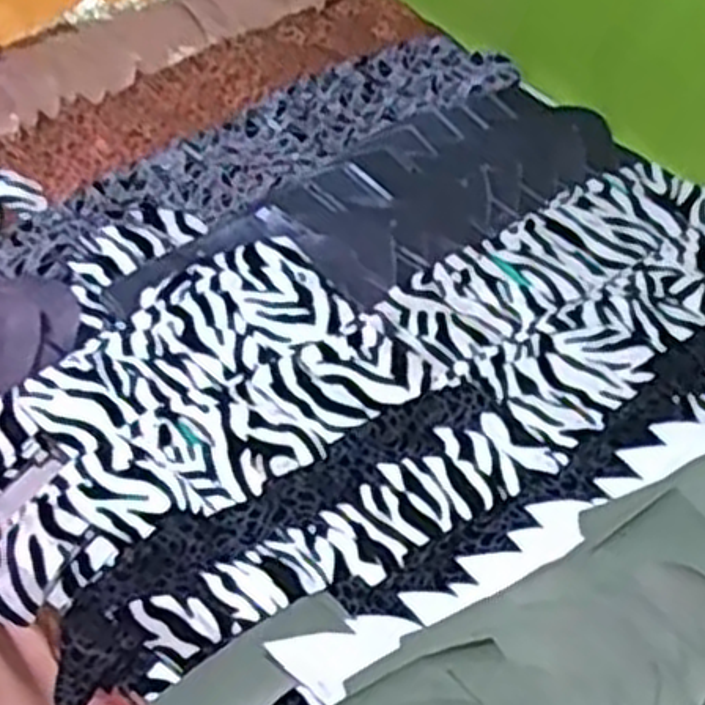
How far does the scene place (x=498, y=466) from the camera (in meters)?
0.720

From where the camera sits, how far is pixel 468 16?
1.073 meters

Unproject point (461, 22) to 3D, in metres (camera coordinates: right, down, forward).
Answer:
(0.108, -0.308, 1.084)

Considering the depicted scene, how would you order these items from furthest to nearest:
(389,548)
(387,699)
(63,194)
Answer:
(63,194) > (389,548) > (387,699)

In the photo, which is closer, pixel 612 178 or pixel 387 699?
pixel 387 699

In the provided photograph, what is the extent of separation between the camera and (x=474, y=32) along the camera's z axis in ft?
3.523

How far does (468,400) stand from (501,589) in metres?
0.153

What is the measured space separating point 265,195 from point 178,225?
73mm

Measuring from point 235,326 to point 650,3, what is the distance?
0.437 m

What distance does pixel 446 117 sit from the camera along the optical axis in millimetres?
987

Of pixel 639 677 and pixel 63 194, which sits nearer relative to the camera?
pixel 639 677

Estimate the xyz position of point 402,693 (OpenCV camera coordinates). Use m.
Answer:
(0.028, 0.195, 0.600)

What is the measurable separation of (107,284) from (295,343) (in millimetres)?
157

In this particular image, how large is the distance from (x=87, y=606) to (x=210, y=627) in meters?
0.083

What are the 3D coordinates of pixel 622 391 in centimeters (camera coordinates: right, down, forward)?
(19.4, 2.7, 76.4)

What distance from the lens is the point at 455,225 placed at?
0.883 m

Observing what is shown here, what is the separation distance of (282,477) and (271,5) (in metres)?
0.589

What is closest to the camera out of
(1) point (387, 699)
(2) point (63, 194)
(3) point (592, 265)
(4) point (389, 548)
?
(1) point (387, 699)

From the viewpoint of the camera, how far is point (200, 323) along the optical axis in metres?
0.819

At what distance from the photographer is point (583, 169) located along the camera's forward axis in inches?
37.32

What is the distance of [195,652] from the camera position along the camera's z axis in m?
0.628

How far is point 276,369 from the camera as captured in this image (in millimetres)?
784

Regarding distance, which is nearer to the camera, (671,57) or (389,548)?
(389,548)
